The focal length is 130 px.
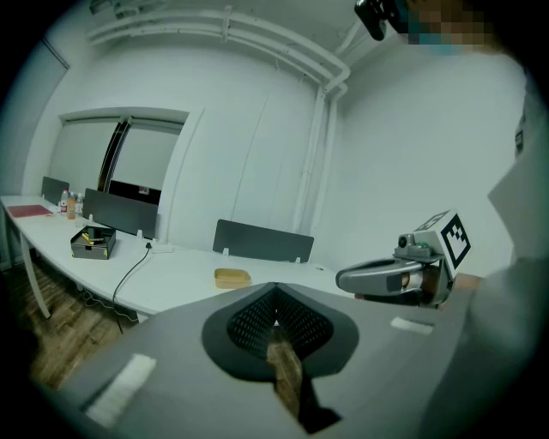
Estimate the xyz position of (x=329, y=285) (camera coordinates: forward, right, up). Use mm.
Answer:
(754, 357, -436)

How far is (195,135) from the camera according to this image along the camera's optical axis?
32.16 inches

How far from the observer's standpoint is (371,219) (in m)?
0.855

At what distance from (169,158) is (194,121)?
38.8 cm

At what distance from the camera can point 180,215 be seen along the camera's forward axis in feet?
2.757

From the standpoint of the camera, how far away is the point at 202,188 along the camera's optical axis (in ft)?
2.895

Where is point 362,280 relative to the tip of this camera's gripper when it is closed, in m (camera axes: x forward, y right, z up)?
(0.015, 0.093, -0.018)

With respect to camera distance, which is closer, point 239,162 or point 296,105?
point 239,162

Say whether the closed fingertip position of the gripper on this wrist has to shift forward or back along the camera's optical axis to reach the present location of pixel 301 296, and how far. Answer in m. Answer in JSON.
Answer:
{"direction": "back", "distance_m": 0.027}

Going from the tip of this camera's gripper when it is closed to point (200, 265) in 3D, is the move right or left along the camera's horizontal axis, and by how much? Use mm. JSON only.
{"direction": "left", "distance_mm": 421}

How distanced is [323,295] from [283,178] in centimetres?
111.1

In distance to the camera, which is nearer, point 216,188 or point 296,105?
point 216,188

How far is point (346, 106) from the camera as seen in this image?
126.4 cm

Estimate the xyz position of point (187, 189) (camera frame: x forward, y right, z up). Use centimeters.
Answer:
(84.3, -64.7, 22.4)

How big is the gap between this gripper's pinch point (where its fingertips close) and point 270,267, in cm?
82.7

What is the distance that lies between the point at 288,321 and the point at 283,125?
4.515ft

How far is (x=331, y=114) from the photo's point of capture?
3.986 ft

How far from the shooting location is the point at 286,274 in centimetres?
80.8

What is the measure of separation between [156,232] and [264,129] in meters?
1.208

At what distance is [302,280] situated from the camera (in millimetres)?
768

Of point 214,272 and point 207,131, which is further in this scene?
point 207,131

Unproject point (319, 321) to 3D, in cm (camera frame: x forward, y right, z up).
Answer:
(5.5, 2.3, -5.2)

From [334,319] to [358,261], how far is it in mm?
1068

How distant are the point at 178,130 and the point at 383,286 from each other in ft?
4.993

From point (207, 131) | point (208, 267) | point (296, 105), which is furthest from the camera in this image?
point (296, 105)

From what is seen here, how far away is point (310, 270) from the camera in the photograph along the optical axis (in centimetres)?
98.3

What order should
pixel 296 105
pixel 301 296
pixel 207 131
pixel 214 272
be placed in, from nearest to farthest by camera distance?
pixel 301 296, pixel 214 272, pixel 207 131, pixel 296 105
